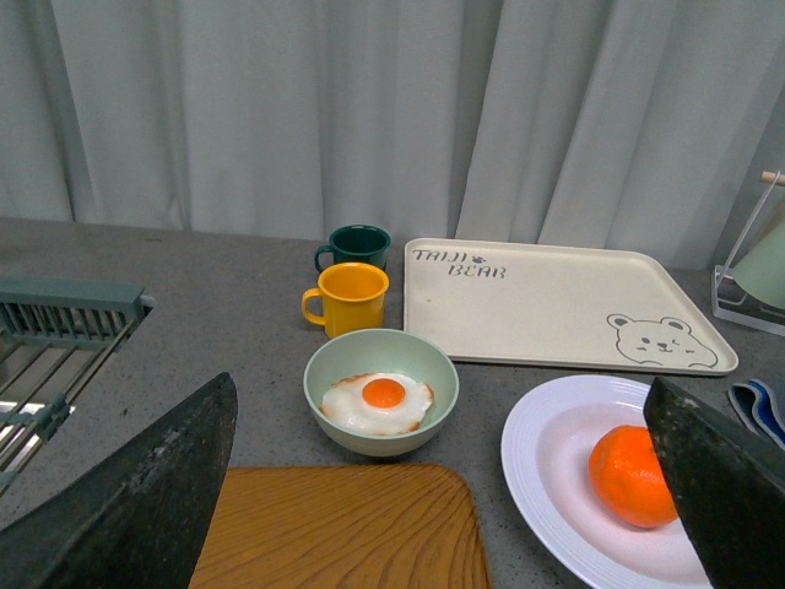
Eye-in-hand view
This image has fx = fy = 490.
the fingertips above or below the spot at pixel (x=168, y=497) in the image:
above
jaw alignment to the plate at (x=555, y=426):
right: 135 millimeters and down: 246 millimeters
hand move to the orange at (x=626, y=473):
right: 165 millimeters, down: 225 millimeters and forward: 170 millimeters
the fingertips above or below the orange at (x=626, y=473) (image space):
above
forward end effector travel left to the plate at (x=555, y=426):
241 millimeters
